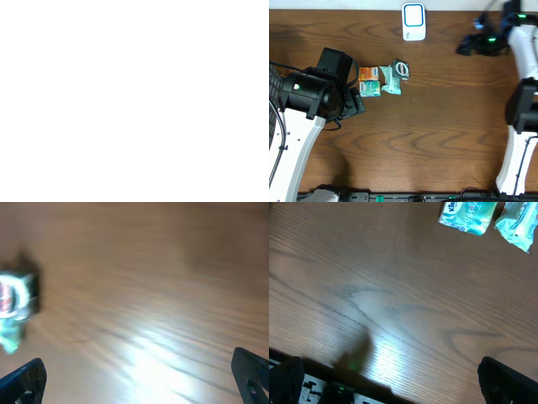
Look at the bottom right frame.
how far is the teal pack seen at (469, 215) away from the gripper tips
1: 0.27m
2: 0.14m
Answer:
1: 0.27m
